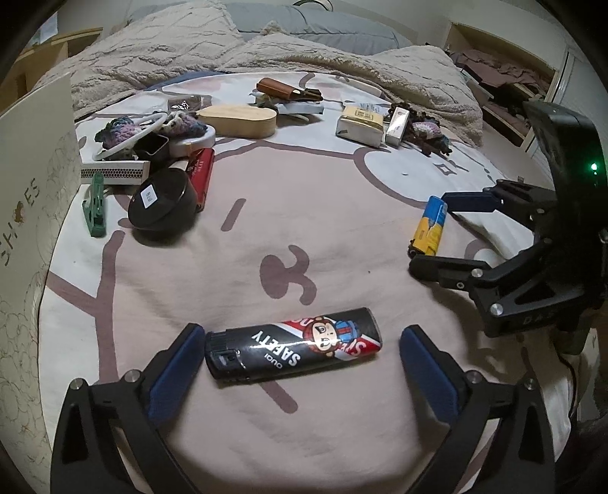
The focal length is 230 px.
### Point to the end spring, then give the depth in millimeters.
not in frame

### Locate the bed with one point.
(266, 213)

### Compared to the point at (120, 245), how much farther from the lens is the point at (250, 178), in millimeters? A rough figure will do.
56 mm

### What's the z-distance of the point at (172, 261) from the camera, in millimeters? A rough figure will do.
119 mm

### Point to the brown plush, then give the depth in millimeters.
not in frame

